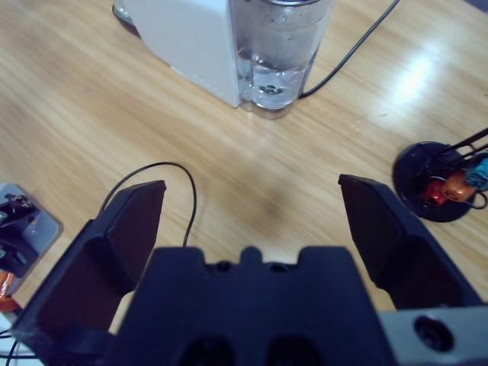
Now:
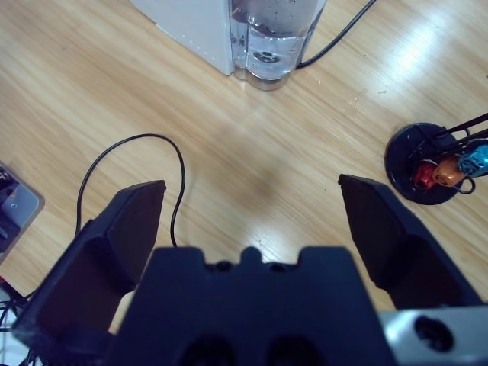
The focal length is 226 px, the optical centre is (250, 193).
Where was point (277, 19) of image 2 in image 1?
[278, 55]
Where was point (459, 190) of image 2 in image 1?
[472, 205]
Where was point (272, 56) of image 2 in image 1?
[276, 88]
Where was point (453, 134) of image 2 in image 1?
[458, 150]
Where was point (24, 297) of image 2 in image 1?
hidden
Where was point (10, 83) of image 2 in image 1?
[37, 120]
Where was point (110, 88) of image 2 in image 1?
[129, 122]
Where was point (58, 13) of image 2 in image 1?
[83, 59]
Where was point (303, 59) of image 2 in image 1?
[304, 90]
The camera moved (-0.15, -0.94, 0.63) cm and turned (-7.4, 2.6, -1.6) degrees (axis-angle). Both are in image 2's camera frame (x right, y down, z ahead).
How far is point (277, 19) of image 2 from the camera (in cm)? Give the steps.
Same point in image 1: (278, 55)
Lens distortion: small
Corrected for the turn = (278, 55) rotated by (7.4, -2.6, 1.6) degrees = (274, 13)
Parallax in y = 13 - 19 = -6 px, too small to triangulate
Depth by eye ≈ 19.2 cm
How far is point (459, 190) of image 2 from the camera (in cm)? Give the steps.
Same point in image 1: (472, 205)
Lens distortion: small
Corrected for the turn = (472, 205) rotated by (7.4, -2.6, 1.6) degrees = (453, 182)
Parallax in y = 182 - 190 = -8 px, too small to triangulate
Depth by eye ≈ 28.2 cm
